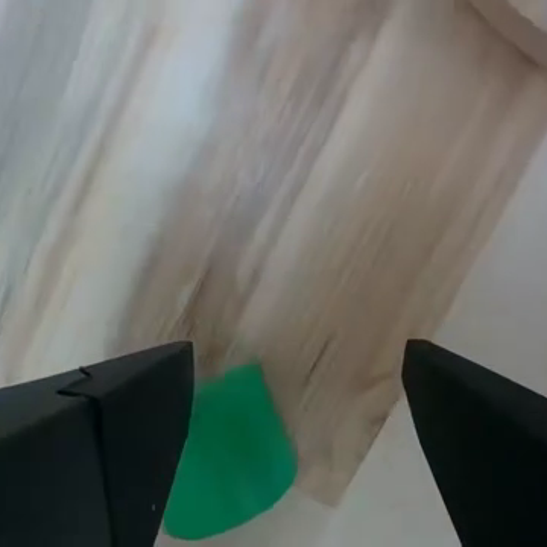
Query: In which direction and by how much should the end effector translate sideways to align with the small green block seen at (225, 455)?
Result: Left by 1.7 centimetres.
